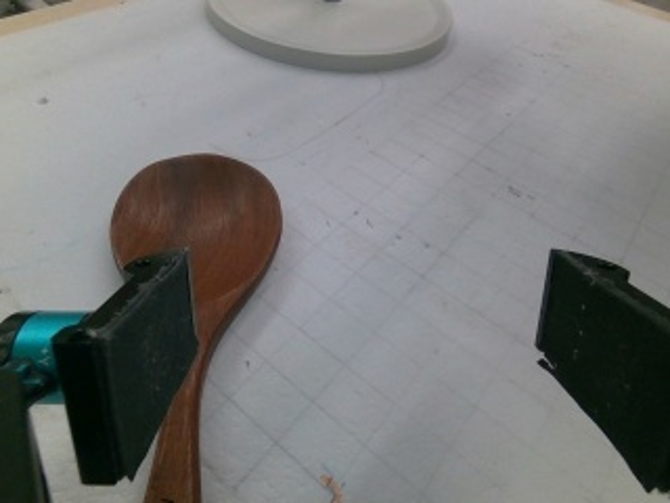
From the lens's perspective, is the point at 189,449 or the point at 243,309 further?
the point at 243,309

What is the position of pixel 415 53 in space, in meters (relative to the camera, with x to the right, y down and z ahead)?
(0.060, -0.149, 0.342)

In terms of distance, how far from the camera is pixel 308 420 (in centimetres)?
16.2

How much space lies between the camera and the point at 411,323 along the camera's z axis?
194 millimetres

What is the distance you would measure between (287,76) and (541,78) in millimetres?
198

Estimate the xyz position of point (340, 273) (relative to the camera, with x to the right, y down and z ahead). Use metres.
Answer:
(0.002, 0.010, 0.207)

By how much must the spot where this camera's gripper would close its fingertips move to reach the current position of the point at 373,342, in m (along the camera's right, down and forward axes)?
(0.009, 0.030, 0.072)

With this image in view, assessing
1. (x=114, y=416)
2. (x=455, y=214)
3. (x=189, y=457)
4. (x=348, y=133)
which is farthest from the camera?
(x=348, y=133)

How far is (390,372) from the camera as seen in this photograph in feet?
0.584

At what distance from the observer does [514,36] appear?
402 millimetres

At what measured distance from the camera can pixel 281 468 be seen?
15.0 cm

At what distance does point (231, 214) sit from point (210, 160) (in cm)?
3.4

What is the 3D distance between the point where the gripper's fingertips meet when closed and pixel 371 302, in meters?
0.086

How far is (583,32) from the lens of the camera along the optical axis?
426 mm

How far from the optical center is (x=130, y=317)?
71mm

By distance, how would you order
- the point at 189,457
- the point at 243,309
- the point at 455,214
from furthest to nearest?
1. the point at 455,214
2. the point at 243,309
3. the point at 189,457

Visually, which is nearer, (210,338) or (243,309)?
(210,338)

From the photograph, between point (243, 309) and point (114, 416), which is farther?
point (243, 309)

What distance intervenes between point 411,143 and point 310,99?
74 millimetres

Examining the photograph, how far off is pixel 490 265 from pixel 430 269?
0.031m

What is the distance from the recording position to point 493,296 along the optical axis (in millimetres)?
209

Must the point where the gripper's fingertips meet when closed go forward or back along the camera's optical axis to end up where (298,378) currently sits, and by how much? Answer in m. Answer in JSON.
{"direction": "forward", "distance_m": 0.058}

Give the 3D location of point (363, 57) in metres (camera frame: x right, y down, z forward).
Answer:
(0.020, -0.138, 0.325)

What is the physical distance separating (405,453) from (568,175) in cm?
20.3

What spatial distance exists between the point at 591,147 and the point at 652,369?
0.271m

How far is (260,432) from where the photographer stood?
157mm

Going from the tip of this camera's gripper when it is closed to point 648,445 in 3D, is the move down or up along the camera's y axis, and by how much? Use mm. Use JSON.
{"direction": "down", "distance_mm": 23}
